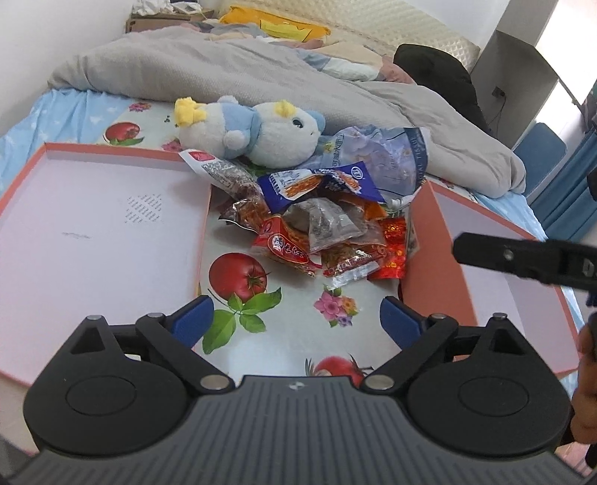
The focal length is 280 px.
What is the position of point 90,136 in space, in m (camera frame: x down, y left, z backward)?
(-0.178, 0.381, -0.382)

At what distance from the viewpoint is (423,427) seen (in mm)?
42

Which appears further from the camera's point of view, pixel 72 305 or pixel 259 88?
pixel 259 88

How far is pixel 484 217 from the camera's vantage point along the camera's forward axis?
43.3cm

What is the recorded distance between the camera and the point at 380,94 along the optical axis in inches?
31.74

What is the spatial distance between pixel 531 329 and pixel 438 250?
351 mm

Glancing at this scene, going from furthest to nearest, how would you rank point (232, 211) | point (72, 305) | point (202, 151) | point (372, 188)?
1. point (372, 188)
2. point (202, 151)
3. point (232, 211)
4. point (72, 305)

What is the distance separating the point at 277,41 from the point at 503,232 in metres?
1.042

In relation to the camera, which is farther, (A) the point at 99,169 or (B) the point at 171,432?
(A) the point at 99,169

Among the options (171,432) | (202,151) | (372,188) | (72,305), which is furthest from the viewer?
(372,188)

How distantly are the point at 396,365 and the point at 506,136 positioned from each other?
2.361 meters

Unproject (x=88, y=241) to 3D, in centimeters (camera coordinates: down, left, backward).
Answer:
(0.9, 25.8, -27.1)

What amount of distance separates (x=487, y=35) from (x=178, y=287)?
2470mm

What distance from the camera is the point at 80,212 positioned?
289 millimetres

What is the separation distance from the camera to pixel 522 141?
1.491 m

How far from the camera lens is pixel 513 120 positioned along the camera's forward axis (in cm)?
155.6

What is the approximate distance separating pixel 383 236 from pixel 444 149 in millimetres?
511

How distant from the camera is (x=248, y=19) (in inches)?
47.12

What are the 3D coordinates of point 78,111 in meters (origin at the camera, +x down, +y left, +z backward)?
(-0.261, 0.469, -0.409)

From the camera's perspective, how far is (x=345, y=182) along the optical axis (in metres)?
0.394

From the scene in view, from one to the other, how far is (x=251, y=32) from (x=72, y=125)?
83.6 cm

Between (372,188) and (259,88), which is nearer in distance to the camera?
(372,188)

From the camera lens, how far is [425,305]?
323mm
